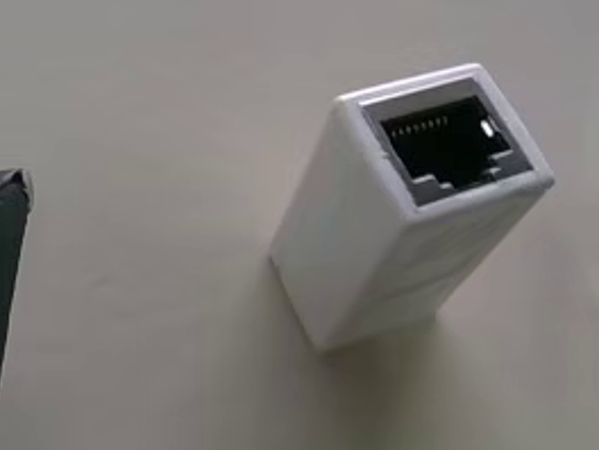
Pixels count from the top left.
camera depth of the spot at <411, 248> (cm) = 9.7
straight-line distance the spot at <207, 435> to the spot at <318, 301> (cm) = 2.1
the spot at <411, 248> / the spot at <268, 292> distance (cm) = 3.2
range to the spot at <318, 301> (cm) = 11.5
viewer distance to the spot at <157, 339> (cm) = 11.6
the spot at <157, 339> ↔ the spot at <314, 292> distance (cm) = 2.1
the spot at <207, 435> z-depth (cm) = 11.2
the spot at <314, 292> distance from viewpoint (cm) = 11.5
